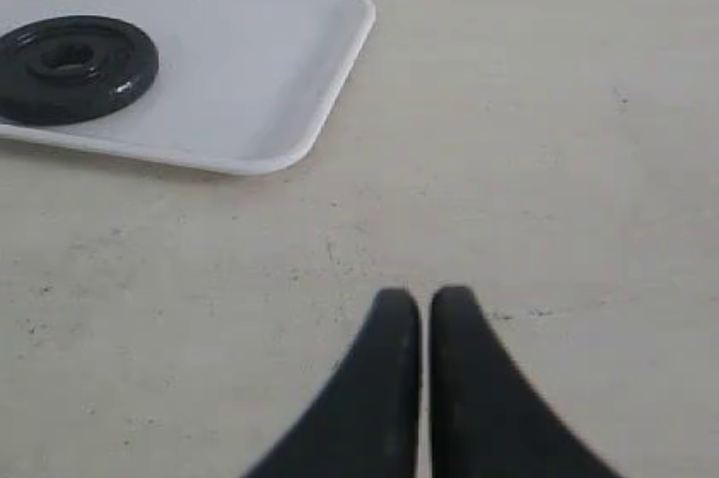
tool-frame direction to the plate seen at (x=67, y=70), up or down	Down.
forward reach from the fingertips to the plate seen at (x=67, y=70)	32.4 cm.
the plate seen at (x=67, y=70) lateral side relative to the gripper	Left.
